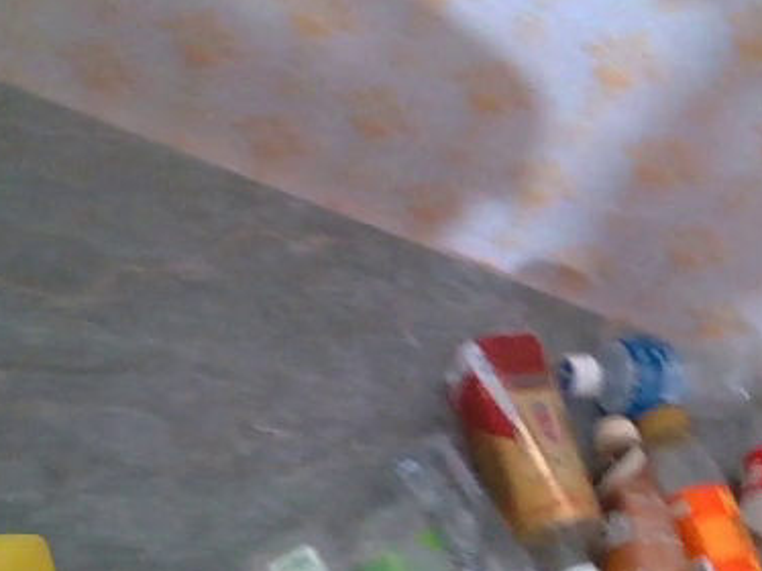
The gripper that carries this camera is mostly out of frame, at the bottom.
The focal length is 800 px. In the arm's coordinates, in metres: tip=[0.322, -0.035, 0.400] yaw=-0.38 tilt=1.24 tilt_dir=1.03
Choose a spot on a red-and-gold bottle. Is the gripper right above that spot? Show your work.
Red-and-gold bottle: at (518, 441)
Going straight down, the gripper lands: below the picture
Error right in the picture ~ 0.195 m
Error up in the picture ~ 0.233 m
Picture right, in the arm's axes = (cos(yaw), sin(yaw)) = (cos(-0.38), sin(-0.38)) = (0.929, -0.371)
Picture up, in the arm's axes = (-sin(yaw), cos(yaw)) = (0.371, 0.929)
Move = error right * picture right + error up * picture up = 0.195 * (0.929, -0.371) + 0.233 * (0.371, 0.929) = (0.268, 0.144) m
New position = tip + move = (0.322, -0.035) + (0.268, 0.144) = (0.590, 0.109) m
Distance to move = sqrt(0.268**2 + 0.144**2) = 0.304 m
Lined up (within 0.02 m)? 0.304 >= 0.02, so no
